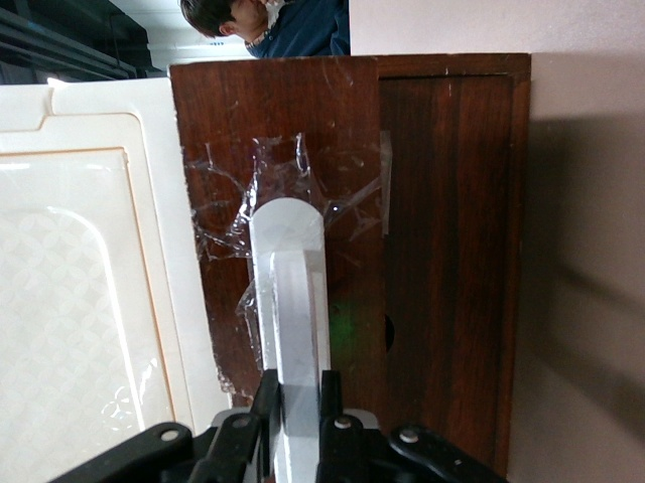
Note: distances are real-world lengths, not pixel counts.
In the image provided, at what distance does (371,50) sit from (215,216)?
0.50 meters

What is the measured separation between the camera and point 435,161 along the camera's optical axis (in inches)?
9.60

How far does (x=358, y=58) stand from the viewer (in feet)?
0.49

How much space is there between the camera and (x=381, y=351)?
18.5cm

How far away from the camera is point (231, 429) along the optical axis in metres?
0.11

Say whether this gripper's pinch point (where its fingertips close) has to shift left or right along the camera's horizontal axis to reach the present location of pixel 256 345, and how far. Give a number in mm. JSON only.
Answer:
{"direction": "left", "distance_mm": 19}

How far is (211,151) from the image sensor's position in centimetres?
15.4

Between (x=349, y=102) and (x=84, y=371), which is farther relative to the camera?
(x=84, y=371)

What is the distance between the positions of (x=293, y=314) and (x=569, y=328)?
0.606 feet

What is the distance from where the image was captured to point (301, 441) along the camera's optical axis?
14.3cm

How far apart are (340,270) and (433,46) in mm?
293

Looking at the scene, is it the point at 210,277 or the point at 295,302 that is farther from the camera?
the point at 210,277

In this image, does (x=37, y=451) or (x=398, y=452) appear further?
(x=37, y=451)

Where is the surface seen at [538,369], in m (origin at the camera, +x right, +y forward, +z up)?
(0.147, 0.268, -0.084)

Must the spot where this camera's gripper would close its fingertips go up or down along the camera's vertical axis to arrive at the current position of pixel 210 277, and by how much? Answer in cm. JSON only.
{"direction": "up", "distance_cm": 4.0}

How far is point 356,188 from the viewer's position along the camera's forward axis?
162 mm

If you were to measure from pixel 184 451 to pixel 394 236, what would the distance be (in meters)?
0.18

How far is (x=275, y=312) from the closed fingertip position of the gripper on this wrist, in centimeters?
3.7

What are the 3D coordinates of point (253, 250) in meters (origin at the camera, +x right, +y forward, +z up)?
(-0.029, 0.159, -0.001)

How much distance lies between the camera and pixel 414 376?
11.19 inches

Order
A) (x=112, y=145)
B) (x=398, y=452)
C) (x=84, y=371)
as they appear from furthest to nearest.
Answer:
(x=84, y=371) > (x=112, y=145) > (x=398, y=452)

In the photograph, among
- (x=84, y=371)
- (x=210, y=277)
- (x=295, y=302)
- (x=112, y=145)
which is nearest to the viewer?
(x=295, y=302)

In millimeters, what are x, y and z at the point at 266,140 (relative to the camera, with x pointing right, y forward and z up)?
(-23, 154, 42)

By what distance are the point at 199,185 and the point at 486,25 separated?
24.6 centimetres

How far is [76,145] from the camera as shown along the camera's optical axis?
0.22 m

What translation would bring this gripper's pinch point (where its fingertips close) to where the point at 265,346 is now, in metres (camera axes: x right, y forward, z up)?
(-0.013, 0.001, 0.010)

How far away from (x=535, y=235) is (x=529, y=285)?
0.119 feet
